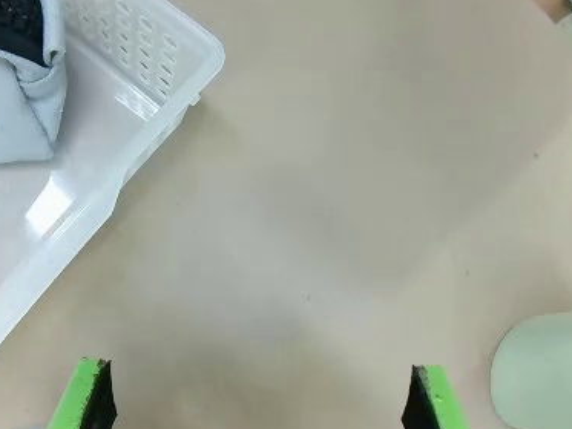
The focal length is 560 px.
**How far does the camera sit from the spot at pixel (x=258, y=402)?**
0.236 m

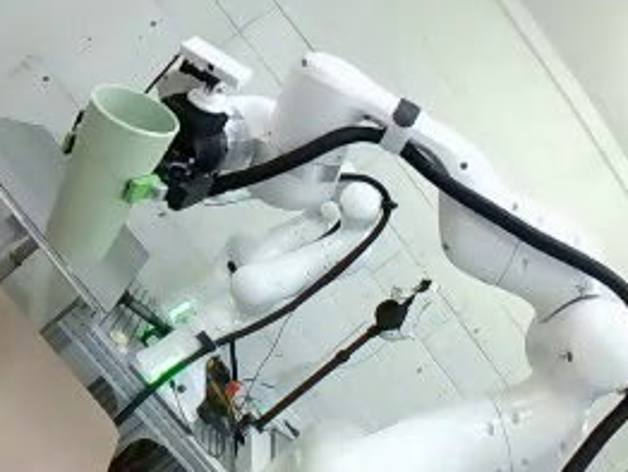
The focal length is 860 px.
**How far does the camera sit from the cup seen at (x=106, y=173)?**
0.752 m

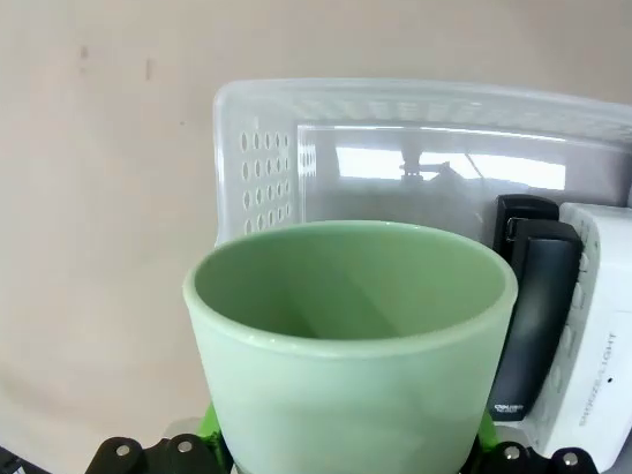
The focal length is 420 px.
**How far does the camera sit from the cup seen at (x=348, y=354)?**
0.064 m

